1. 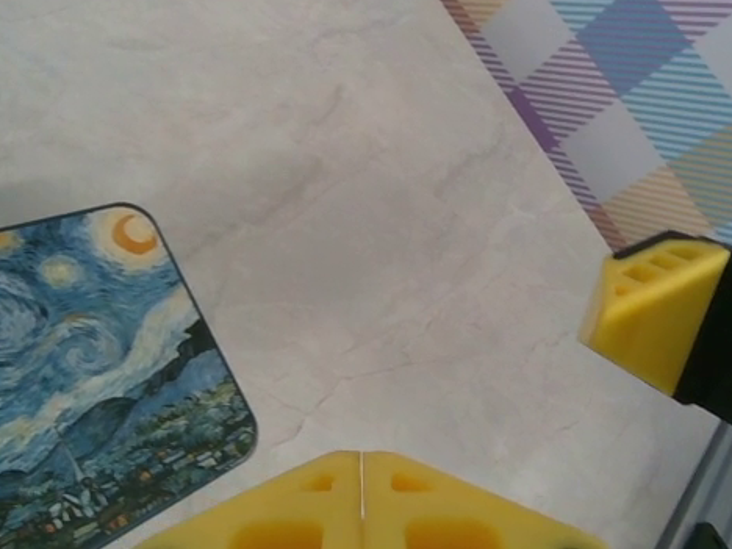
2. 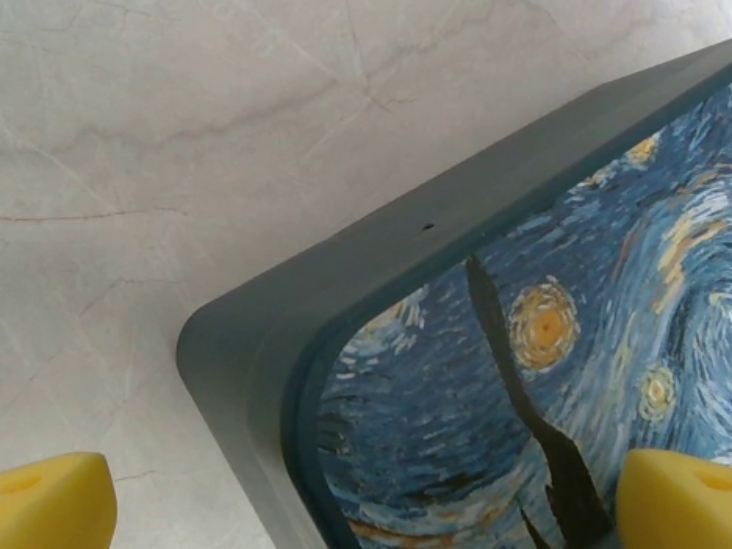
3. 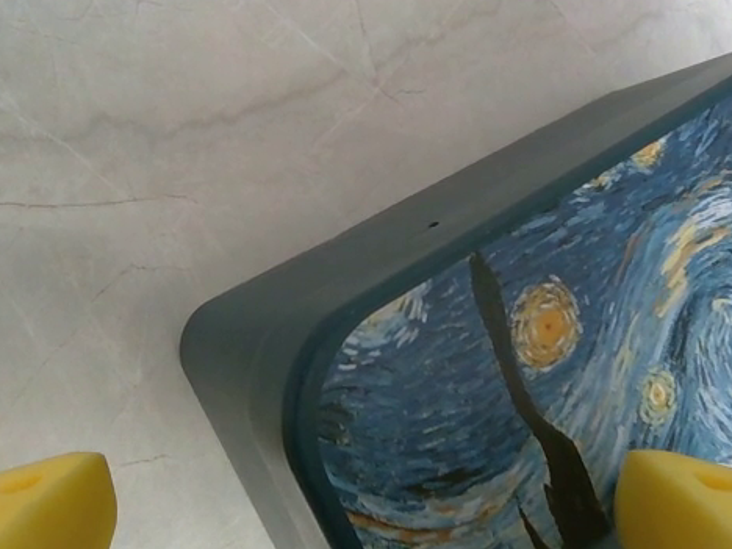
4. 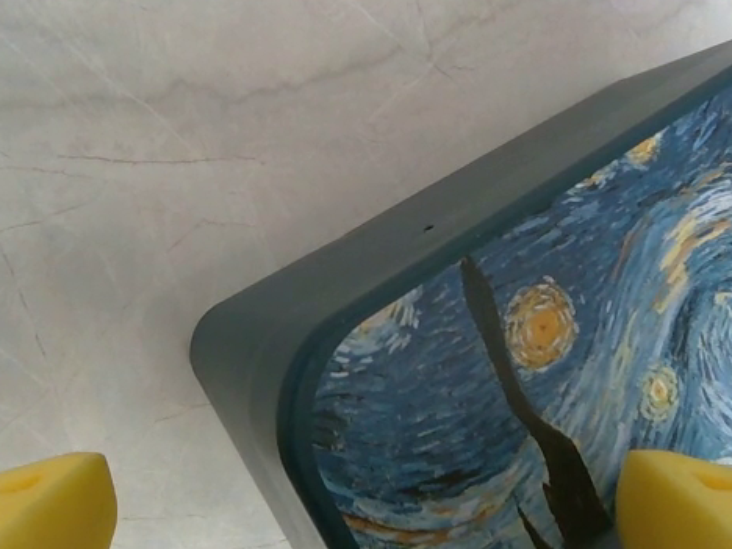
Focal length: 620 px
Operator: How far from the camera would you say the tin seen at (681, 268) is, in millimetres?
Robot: 100 mm
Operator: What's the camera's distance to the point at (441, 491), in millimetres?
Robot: 79 mm
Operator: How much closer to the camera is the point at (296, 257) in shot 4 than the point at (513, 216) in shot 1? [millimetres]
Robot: 440 mm
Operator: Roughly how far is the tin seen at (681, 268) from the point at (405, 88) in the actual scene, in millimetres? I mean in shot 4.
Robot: 91 mm
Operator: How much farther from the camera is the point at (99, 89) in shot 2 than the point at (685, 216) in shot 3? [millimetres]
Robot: 27 mm
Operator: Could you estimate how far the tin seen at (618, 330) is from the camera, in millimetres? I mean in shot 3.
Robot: 94 mm
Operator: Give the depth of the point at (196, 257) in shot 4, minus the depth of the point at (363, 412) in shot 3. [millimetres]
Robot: 66 mm
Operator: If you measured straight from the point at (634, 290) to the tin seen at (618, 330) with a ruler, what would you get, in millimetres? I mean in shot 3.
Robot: 7 mm
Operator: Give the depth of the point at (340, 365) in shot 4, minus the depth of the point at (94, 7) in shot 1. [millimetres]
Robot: -342 mm
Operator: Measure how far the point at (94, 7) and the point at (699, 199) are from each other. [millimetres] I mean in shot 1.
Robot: 611 mm
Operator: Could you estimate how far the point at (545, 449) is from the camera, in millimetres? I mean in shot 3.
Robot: 87 mm
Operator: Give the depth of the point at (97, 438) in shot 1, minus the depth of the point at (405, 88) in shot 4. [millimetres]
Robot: 65 mm
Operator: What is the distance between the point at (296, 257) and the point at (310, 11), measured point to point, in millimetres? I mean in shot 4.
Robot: 62 mm
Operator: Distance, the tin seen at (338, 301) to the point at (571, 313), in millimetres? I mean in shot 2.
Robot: 36 mm
